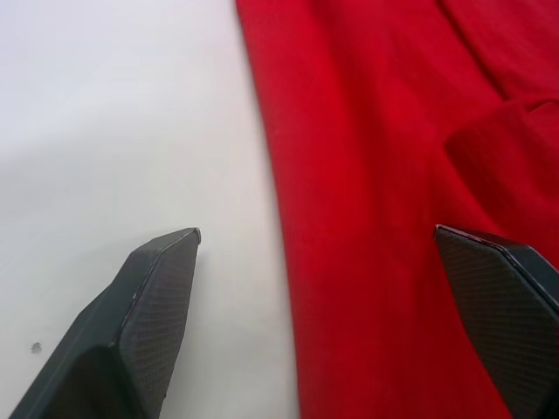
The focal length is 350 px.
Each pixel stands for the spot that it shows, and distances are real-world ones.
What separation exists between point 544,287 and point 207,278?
0.277 feet

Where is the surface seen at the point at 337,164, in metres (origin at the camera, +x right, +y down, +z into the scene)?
(0.019, -0.015, 0.115)

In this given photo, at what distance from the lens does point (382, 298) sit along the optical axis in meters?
0.099

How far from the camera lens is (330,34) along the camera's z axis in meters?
0.139

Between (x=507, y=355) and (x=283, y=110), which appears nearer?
(x=507, y=355)

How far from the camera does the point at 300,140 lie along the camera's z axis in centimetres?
11.8

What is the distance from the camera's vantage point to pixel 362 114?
12.4cm

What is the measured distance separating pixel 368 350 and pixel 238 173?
0.073 meters

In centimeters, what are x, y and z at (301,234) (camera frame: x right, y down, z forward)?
(0.7, 0.8, 10.4)

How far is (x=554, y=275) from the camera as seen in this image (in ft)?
0.205

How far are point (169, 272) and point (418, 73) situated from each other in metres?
0.117

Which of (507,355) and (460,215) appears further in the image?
(460,215)

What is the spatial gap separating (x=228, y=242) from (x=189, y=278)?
26mm

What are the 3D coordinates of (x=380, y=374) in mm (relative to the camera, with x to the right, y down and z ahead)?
(26, 44, 90)

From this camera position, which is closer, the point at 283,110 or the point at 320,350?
the point at 320,350

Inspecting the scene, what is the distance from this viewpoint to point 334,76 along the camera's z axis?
0.132 metres

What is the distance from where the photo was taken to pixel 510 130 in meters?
0.123

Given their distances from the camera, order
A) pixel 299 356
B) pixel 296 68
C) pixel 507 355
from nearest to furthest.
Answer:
pixel 507 355
pixel 299 356
pixel 296 68

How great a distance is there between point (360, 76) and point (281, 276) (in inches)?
3.19

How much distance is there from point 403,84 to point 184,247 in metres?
0.101

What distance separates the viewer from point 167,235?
0.285 ft

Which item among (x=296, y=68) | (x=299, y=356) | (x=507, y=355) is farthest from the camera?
(x=296, y=68)

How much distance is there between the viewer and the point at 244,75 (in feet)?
0.484
